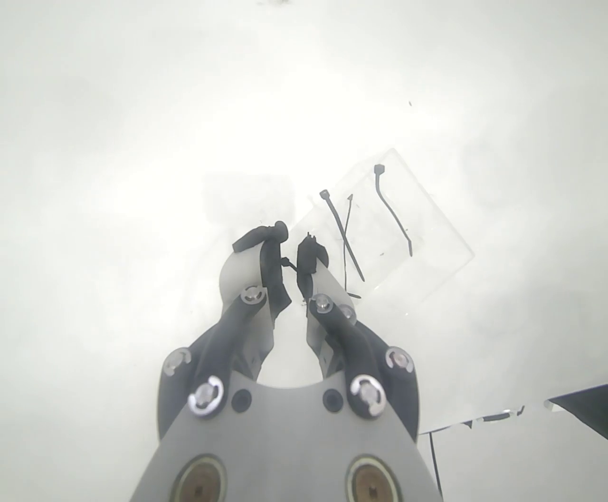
[request] how far is it the surface at column 280, row 420 to the surface at column 321, row 55
[reply] Roughly 19.9 centimetres.
[request] Could you work out the distance between the surface at column 120, row 244 and the surface at column 405, row 340?
[reply] Roughly 27.0 centimetres.
[request] I'd like the distance from the camera to the surface at column 120, row 244.
[reply] Roughly 17.2 centimetres.
[request] How far off is the surface at column 512, row 31 from the surface at column 184, row 70?
[reply] Roughly 22.4 centimetres.
[request] Say the depth of the surface at column 184, row 70.
[reply] Roughly 14.2 centimetres.
[request] How far does the surface at column 280, row 420 lie from the point of view of this shot?
[reply] Roughly 6.1 centimetres.
[request] For my depth test, please say which of the surface at column 405, row 340 and the surface at column 321, row 55 is the farther object.
[reply] The surface at column 405, row 340.
